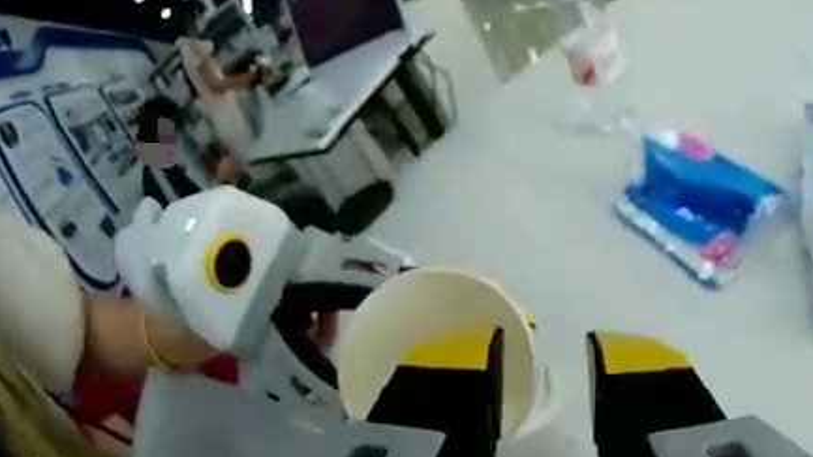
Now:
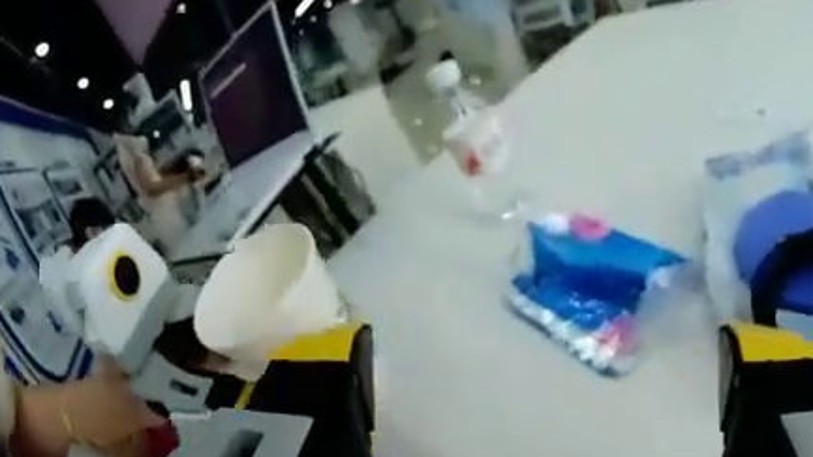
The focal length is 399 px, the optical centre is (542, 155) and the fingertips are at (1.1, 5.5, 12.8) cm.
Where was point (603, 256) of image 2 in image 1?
[714, 177]
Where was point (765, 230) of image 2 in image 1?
out of view
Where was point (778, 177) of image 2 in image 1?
out of view
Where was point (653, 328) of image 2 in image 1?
[752, 249]
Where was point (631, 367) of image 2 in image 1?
[731, 282]
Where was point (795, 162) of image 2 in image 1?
out of view
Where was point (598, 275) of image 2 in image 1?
[708, 194]
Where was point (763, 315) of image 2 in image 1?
out of view
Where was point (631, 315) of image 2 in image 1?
[736, 234]
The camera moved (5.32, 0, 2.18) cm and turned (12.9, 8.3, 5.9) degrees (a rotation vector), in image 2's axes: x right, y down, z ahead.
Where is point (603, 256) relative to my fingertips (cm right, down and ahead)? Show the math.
Match in image 1: (714, 177)
Lens distortion: too large to triangulate
Depth ≈ 26.5 cm
Right of the camera ≈ 4.2 cm
Down from the camera ≈ 6.9 cm
Offset = (right, down, depth) − fingertips = (4.2, 6.9, 26.5) − (1.1, 5.5, 12.8) = (3.1, 1.4, 13.7) cm
Between the fingers? no
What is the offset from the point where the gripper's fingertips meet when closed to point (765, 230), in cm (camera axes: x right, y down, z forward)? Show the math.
Match in image 1: out of view, so can't triangulate
Depth ≈ 25.0 cm
Right of the camera ≈ 15.9 cm
Down from the camera ≈ 5.4 cm
Offset = (right, down, depth) − fingertips = (15.9, 5.4, 25.0) − (1.1, 5.5, 12.8) = (14.8, -0.1, 12.2) cm
Between the fingers? no
